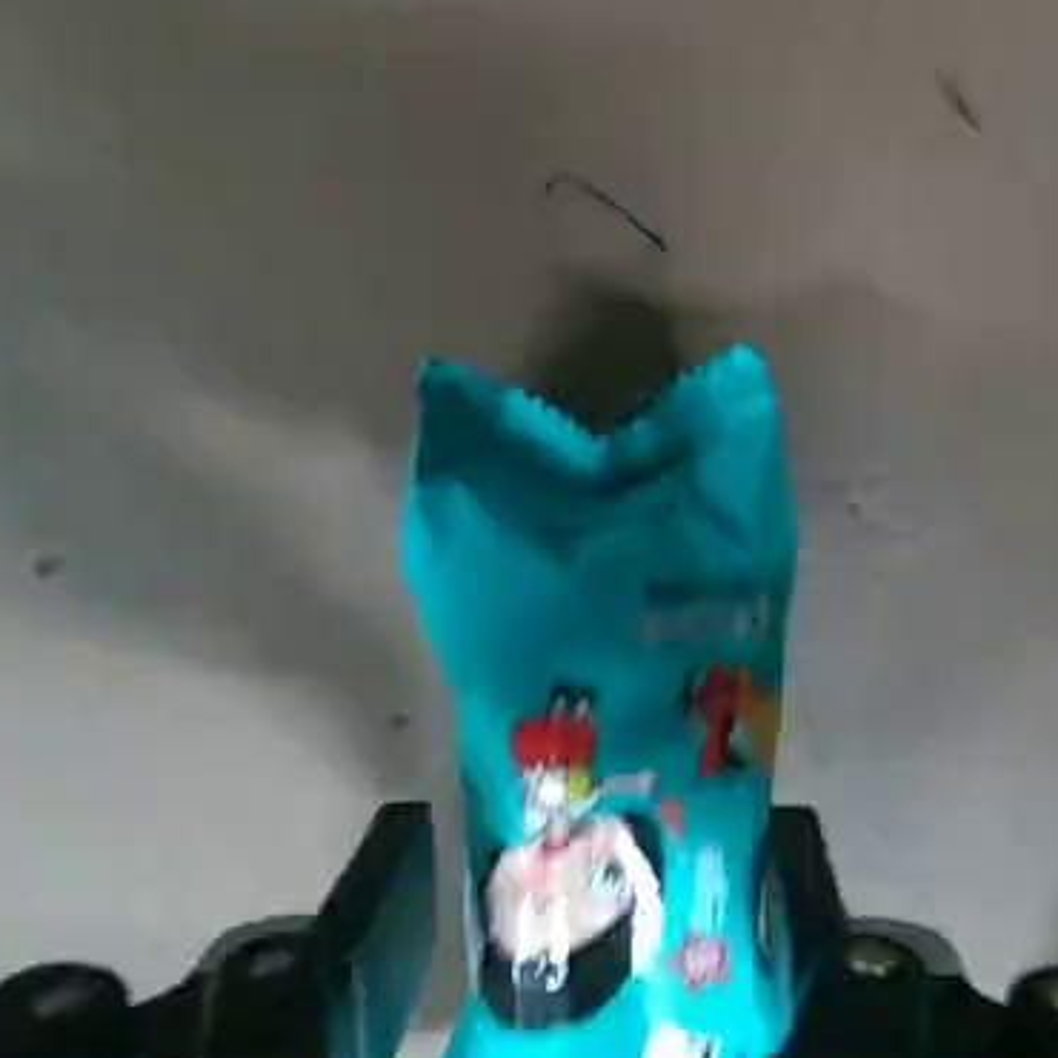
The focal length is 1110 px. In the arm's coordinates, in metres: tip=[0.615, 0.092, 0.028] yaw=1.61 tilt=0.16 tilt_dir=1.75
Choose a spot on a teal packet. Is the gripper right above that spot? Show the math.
Teal packet: pixel (599, 579)
Spot straight below the gripper: (603, 850)
Offset right in the image: about -0.001 m
Offset up in the image: about 0.043 m
Image right, in the arm's axes = (cos(yaw), sin(yaw)) = (cos(1.61), sin(1.61)) = (-0.039, 0.999)
Image up, in the arm's axes = (-sin(yaw), cos(yaw)) = (-0.999, -0.039)
Move = offset right * image right + offset up * image up = -0.001 * (-0.039, 0.999) + 0.043 * (-0.999, -0.039) = (-0.043, -0.003) m
New position = tip + move = (0.615, 0.092) + (-0.043, -0.003) = (0.572, 0.089) m
Length of the move = sqrt((-0.043)^2 + (-0.003)^2) = 0.043 m
Lined up (within 0.02 m)? 0.043 >= 0.02, so no
